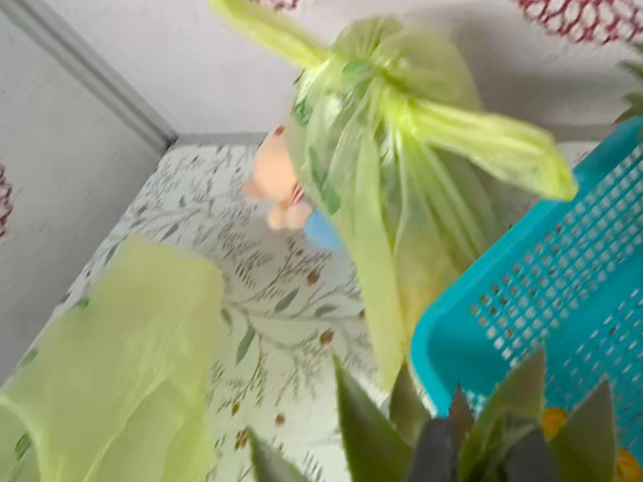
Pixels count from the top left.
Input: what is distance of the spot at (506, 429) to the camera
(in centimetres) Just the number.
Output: 9.9
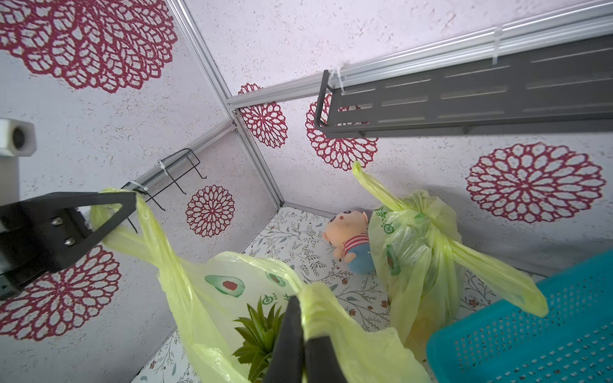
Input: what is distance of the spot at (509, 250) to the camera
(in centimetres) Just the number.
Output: 47.7
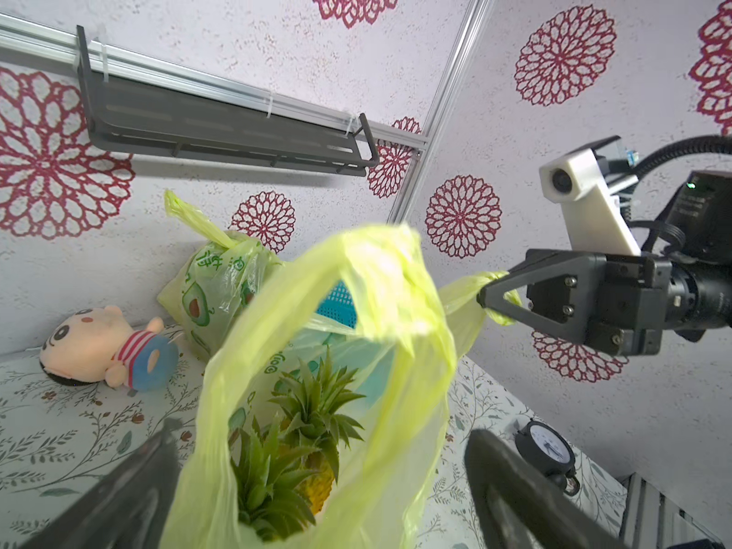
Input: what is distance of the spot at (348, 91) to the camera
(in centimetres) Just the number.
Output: 62.6
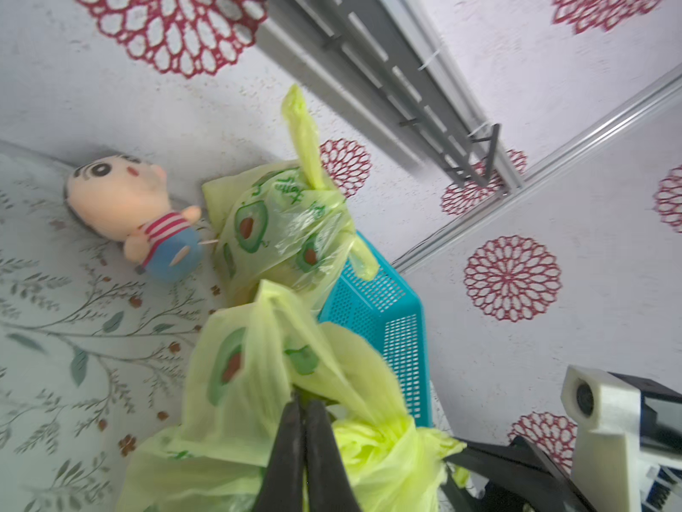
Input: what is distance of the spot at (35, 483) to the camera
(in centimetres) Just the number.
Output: 21.1
